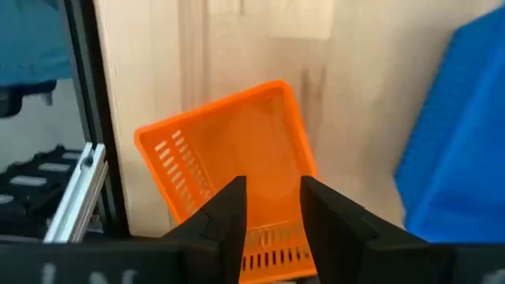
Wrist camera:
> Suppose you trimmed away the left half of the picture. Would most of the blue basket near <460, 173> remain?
Yes
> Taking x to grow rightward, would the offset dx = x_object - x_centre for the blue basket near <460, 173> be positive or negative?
Positive
